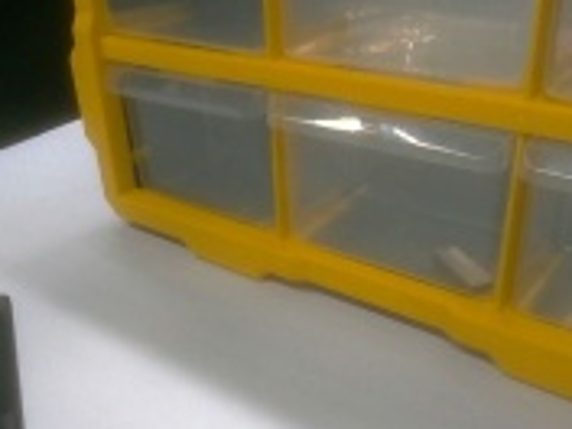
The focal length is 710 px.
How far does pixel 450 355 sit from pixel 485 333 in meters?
0.02

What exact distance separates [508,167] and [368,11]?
0.09m

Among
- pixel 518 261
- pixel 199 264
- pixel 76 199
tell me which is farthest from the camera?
pixel 76 199

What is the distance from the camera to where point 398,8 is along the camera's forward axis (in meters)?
0.30

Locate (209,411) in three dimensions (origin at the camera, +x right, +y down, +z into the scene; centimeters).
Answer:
(-3.3, 8.5, 29.9)

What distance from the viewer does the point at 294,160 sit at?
1.181 ft

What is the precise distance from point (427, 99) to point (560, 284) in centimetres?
9.4

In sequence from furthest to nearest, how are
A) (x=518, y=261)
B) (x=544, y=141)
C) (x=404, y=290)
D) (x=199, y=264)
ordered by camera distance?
(x=199, y=264) → (x=404, y=290) → (x=518, y=261) → (x=544, y=141)

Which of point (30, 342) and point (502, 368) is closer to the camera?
point (502, 368)

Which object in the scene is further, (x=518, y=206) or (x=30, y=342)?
(x=30, y=342)

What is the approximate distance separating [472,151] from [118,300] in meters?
0.20

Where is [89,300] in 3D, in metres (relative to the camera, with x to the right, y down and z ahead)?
(-0.108, 0.047, 0.381)

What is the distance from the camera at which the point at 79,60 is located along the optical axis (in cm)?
41.4

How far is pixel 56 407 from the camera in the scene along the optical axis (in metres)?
0.30

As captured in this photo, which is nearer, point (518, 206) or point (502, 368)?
point (518, 206)

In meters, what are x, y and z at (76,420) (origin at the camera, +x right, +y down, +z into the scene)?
(-0.091, 0.090, 0.296)

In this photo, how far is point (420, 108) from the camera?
0.30 meters

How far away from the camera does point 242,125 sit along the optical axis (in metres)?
0.37

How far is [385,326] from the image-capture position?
35.1 centimetres

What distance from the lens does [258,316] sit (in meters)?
0.36

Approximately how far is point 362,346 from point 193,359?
8.1 cm

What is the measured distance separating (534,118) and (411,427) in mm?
130

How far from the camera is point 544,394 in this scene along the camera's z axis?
30.3cm
